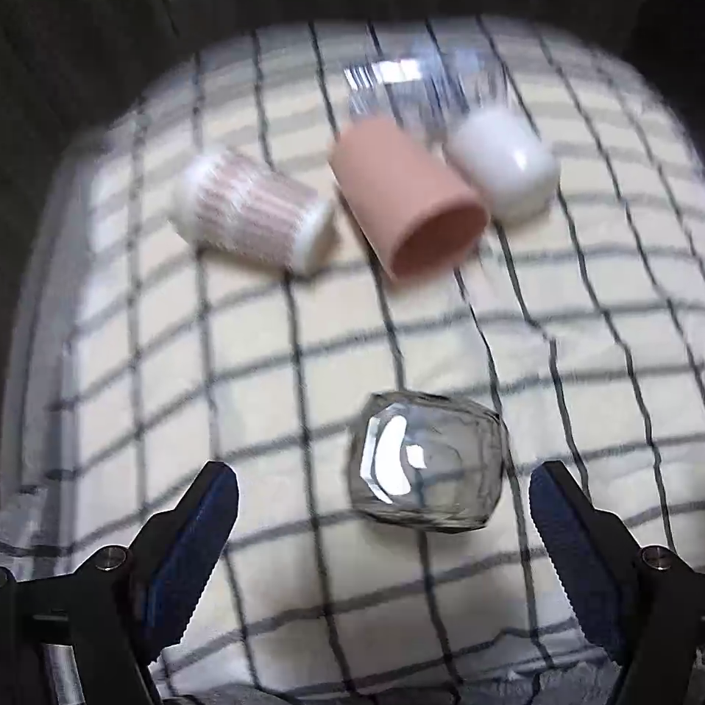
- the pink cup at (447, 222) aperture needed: 6 centimeters
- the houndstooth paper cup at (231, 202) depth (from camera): 25 centimeters
